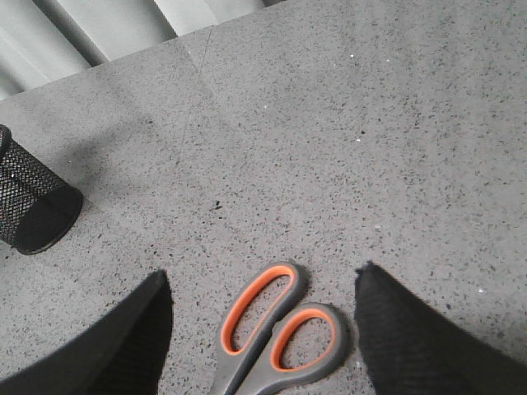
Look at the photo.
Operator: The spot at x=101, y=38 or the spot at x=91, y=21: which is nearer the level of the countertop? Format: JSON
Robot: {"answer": "spot at x=101, y=38"}
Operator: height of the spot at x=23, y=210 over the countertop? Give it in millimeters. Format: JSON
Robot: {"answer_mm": 36}
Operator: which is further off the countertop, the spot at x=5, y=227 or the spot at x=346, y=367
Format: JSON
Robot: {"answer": "spot at x=5, y=227"}
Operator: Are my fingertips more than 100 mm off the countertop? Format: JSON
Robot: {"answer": true}
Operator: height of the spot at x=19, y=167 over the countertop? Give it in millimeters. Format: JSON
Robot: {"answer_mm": 68}
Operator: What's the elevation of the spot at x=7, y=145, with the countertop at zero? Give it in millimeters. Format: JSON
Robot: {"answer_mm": 91}
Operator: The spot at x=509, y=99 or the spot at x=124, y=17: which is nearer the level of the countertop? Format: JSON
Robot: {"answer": "spot at x=509, y=99"}
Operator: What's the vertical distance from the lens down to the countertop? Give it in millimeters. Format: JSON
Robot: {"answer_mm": 238}
